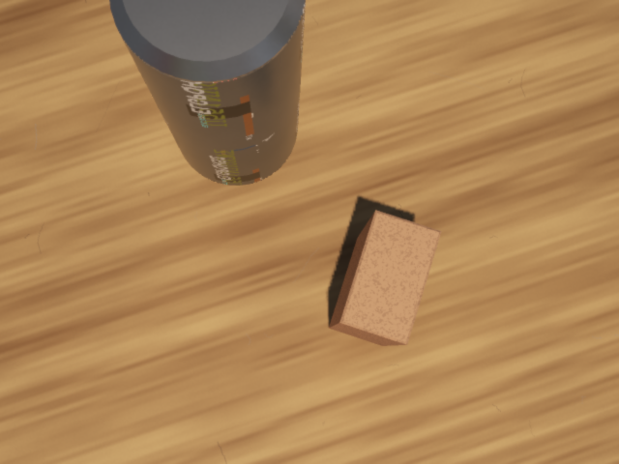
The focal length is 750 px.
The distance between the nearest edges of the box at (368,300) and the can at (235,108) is 4.5 centimetres.
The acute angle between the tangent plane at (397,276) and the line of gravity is 90°.
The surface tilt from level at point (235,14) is 0°.
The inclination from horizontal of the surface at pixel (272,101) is 90°.
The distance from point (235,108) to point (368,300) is 7.9 centimetres.
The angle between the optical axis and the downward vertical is 9°.
